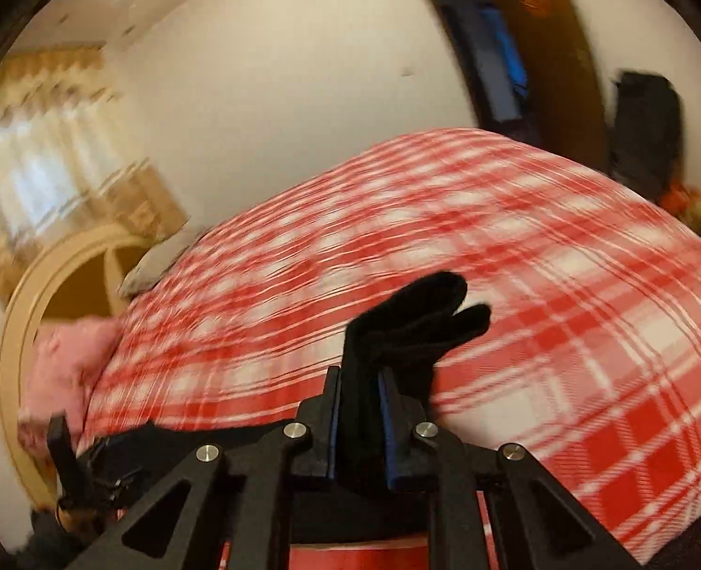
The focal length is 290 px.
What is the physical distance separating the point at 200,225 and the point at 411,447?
1.78 meters

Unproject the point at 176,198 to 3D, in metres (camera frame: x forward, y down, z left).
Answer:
(1.885, -0.694, 1.369)

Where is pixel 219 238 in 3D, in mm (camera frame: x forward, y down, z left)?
(1224, -219, 607)

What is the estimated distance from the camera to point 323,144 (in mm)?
2040

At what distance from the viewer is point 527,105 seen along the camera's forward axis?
2837 mm

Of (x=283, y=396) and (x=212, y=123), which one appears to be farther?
(x=212, y=123)

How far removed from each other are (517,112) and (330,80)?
2.94 meters

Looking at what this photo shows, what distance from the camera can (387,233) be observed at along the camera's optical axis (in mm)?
563

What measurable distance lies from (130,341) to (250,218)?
0.78 meters

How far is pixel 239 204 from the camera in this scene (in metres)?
2.17

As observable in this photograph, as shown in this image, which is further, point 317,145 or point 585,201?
point 317,145

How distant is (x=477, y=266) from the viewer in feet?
1.23

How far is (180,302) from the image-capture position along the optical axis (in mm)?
771

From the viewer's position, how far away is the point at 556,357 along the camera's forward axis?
19.1cm

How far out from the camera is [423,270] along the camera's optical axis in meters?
0.42

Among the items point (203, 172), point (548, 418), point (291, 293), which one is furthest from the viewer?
point (203, 172)

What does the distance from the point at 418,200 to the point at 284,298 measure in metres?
0.37

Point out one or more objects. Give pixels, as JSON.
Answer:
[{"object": "pants", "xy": [414, 314]}]
